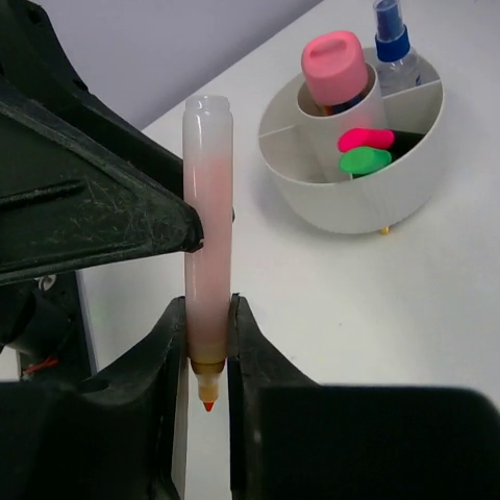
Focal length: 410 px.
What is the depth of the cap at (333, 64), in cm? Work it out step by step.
Real size ≈ 4.6 cm
Endpoints: (324, 34), (344, 101)
Size in pixels = √((344 - 324)² + (101 - 34)²) = 70 px
Distance from the camera = focal length × real size / size in pixels = 410 × 4.6 / 70 = 26.9 cm
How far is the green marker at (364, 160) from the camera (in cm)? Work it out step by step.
Real size ≈ 3.8 cm
Endpoints: (339, 167), (391, 154)
Size in pixels = √((391 - 339)² + (167 - 154)²) = 54 px
Distance from the camera = focal length × real size / size in pixels = 410 × 3.8 / 54 = 28.9 cm
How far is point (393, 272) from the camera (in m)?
0.340
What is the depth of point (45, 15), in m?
0.163
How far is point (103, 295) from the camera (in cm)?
48.5
